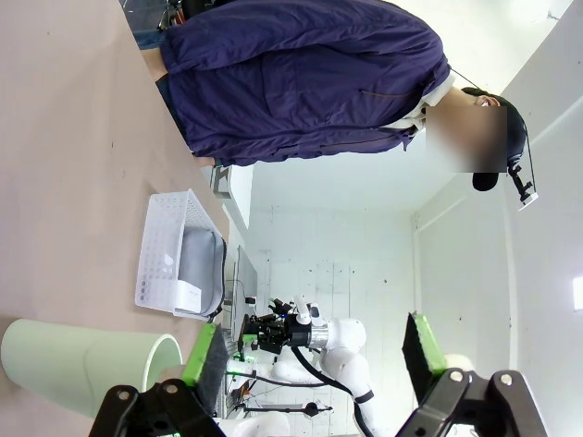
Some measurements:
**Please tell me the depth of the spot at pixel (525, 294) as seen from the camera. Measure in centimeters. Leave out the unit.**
191.3

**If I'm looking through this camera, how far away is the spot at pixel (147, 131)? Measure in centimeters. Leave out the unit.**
54.2

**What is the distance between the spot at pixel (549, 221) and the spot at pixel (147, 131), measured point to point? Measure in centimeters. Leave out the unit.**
232.5

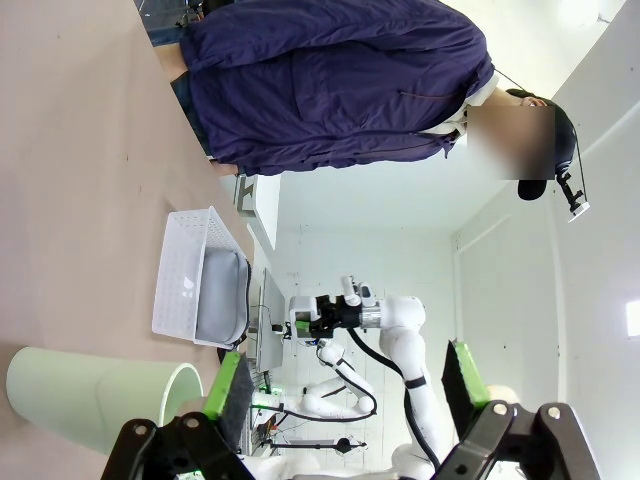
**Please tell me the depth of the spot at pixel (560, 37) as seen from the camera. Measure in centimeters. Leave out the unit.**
168.1

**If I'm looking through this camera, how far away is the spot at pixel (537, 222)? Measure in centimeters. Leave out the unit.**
251.2

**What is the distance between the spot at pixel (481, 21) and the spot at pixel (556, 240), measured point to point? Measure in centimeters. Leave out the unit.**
159.4

